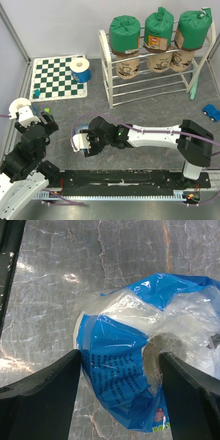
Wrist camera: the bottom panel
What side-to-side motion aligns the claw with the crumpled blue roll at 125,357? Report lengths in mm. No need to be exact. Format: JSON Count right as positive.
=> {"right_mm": 4}
